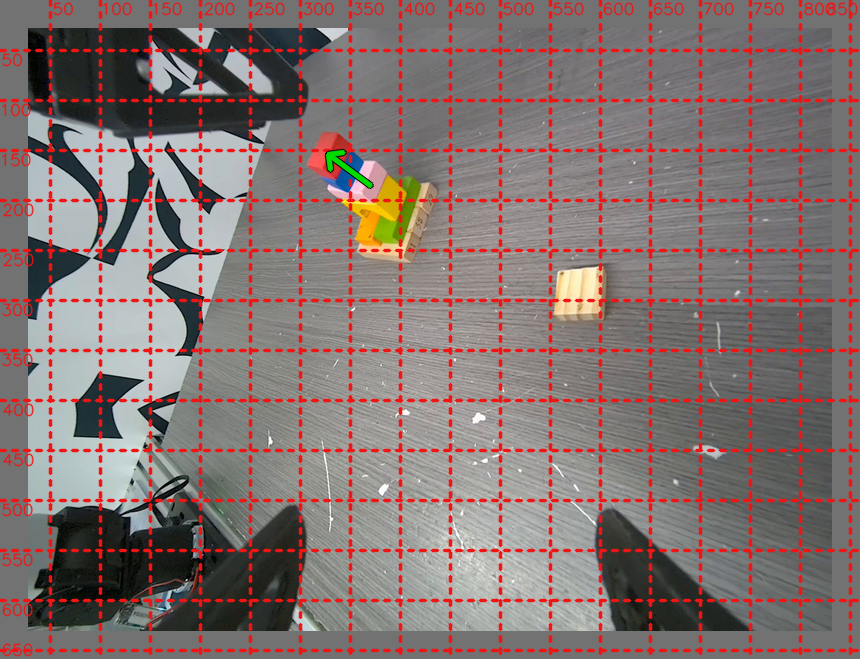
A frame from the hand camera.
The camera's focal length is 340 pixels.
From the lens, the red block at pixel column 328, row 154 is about 27 centimeters away.
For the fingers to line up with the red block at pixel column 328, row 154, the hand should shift 9 centimeters to the left.
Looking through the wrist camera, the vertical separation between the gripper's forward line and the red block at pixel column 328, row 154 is 8 centimeters up.
